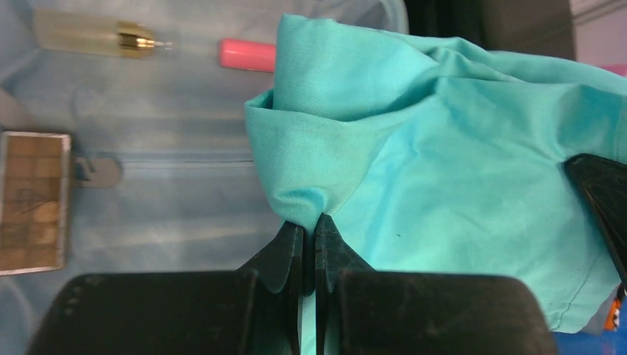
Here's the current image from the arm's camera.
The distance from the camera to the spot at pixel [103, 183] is 33.3 cm.
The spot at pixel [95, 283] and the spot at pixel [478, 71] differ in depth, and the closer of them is the spot at pixel [95, 283].
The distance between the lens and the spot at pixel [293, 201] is 11.9 cm.
